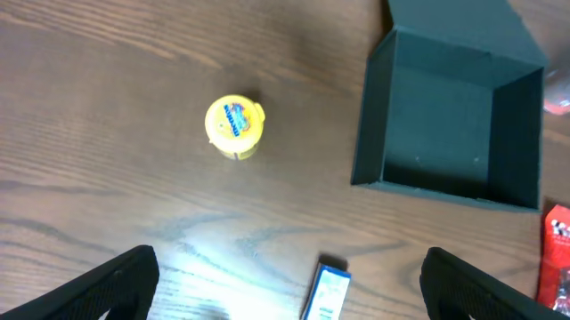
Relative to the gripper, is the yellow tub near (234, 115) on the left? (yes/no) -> Yes.
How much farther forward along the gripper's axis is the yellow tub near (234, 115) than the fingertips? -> 19.8 cm.
